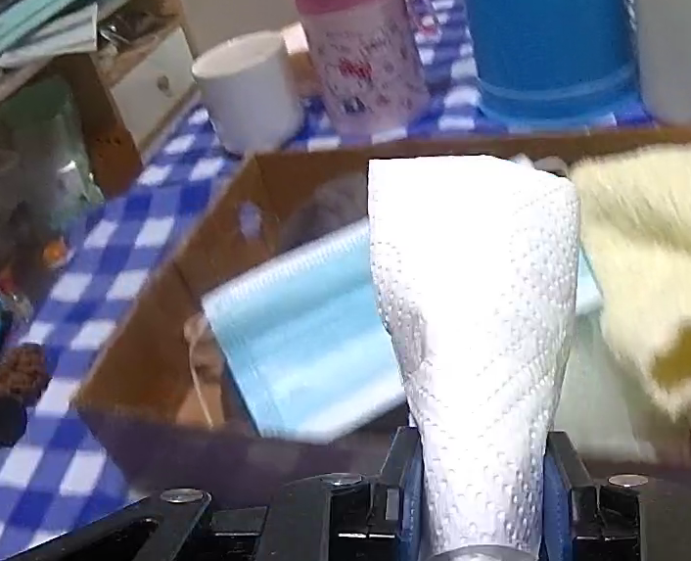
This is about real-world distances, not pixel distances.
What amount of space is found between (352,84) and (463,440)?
0.464m

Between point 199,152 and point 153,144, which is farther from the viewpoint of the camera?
point 153,144

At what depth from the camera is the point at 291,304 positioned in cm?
32.9

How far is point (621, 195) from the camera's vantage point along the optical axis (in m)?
0.314

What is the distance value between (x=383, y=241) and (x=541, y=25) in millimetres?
378

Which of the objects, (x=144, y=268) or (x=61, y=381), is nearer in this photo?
(x=61, y=381)

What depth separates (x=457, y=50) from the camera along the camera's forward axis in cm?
66.9

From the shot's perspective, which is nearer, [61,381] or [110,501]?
[110,501]

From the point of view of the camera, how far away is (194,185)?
560mm

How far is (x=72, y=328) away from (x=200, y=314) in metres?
0.145

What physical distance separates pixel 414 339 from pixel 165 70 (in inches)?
51.44

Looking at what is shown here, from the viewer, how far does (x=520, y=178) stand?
0.520 ft

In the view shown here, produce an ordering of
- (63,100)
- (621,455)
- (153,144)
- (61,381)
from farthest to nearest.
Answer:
(153,144)
(63,100)
(61,381)
(621,455)

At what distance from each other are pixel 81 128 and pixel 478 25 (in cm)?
90.4

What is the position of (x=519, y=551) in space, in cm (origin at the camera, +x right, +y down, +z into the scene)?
(2.8, 4.6, 11.5)

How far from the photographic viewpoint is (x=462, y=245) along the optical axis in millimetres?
150

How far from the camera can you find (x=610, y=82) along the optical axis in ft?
1.623

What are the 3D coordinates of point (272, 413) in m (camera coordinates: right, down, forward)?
(-0.032, 0.057, 0.313)

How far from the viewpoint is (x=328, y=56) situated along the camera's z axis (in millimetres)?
549

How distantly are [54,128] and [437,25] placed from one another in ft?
2.412

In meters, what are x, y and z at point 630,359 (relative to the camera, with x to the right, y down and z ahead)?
(0.098, 0.028, 0.239)

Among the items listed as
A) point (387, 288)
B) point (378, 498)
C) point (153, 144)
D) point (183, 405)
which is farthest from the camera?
point (153, 144)

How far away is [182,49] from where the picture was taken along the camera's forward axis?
54.44 inches
